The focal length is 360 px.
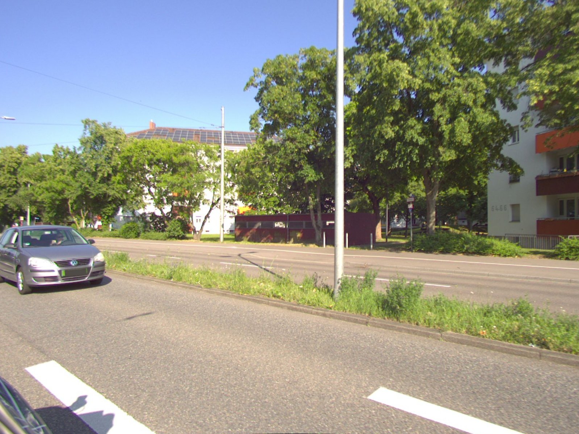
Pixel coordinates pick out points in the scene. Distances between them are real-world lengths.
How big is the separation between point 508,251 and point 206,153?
75.8 ft

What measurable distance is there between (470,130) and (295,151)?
10.4 meters

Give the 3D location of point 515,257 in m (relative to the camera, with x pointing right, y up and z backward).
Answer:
(9.08, -1.59, -14.31)

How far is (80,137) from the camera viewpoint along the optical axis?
41.4 meters

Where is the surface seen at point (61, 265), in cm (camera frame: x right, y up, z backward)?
(-544, -113, -875)

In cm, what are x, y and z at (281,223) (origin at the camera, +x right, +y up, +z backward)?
(-60, -51, -2787)

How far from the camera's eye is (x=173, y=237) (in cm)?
3271

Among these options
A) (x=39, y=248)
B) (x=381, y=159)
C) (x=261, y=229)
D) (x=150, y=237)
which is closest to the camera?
(x=39, y=248)

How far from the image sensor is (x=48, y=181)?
1881 inches

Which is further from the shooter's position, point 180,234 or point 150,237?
point 150,237

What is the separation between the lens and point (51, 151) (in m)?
50.0

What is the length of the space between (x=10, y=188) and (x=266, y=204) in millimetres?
58943

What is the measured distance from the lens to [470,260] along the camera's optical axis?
537 inches

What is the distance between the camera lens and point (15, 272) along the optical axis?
27.2ft

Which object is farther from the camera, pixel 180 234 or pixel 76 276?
pixel 180 234

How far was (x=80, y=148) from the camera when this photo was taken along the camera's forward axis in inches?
1631

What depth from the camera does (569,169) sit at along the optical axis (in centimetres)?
2232

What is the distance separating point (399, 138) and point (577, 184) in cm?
1171

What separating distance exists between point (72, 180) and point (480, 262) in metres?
50.4

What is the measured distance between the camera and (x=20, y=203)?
5987 cm

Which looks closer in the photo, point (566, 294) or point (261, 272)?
point (566, 294)

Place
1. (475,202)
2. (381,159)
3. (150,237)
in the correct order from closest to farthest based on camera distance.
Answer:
(381,159), (150,237), (475,202)

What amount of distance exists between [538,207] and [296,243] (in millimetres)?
15861
